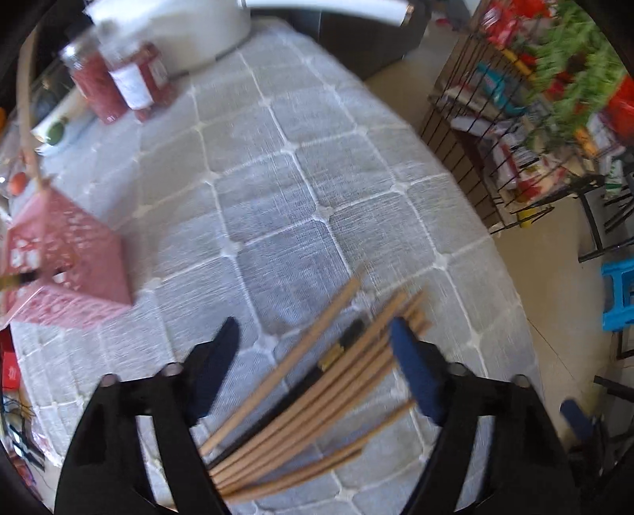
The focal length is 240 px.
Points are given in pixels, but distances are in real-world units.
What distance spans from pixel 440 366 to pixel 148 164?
273mm

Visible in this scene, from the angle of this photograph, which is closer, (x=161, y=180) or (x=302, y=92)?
(x=161, y=180)

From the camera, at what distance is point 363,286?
6.68 inches

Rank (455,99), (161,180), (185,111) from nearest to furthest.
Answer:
(161,180)
(185,111)
(455,99)

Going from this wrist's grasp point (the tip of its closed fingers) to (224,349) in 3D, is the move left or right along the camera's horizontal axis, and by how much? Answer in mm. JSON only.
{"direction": "left", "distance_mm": 37}

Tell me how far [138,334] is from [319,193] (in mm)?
185

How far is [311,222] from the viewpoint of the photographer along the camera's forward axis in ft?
0.592

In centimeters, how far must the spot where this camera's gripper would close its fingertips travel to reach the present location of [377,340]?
5.4

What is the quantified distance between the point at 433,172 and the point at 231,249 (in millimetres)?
189

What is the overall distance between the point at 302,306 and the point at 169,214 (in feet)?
0.438

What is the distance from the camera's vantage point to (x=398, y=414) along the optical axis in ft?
0.468

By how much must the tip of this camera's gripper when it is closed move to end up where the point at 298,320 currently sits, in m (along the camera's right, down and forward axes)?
(-0.012, 0.006, 0.030)

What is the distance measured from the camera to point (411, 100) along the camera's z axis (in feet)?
2.198

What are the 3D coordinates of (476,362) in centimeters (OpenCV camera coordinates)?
(13.0, 8.4, 15.4)

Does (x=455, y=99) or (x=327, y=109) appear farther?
(x=455, y=99)

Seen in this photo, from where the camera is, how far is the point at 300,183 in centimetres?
18.9

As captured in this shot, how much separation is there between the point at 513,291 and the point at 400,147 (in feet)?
0.577

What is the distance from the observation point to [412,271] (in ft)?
0.570

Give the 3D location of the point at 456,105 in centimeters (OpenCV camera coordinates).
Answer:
(26.1, -28.6, 33.3)

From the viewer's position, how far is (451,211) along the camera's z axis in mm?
190

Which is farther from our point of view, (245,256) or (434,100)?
(434,100)

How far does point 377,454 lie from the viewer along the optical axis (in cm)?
13.3

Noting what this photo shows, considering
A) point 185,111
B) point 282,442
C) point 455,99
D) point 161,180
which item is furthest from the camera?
point 455,99

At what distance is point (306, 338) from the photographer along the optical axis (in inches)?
6.15

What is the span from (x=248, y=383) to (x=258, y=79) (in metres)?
0.303

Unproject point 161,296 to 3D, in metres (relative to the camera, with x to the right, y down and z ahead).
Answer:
(-0.118, 0.029, 0.158)

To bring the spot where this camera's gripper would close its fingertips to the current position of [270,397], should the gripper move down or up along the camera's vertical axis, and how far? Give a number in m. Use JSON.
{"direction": "down", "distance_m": 0.059}
